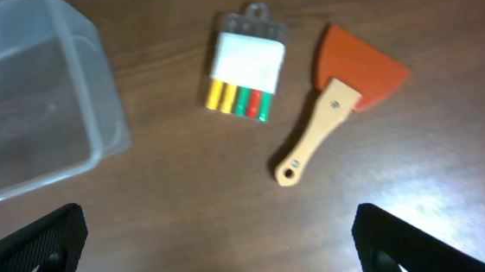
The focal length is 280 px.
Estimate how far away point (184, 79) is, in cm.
33.6
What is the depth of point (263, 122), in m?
0.33
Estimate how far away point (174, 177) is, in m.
0.34
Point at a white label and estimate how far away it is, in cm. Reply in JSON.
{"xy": [249, 55], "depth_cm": 30.3}
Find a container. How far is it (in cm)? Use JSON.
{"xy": [34, 122], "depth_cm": 35.6}
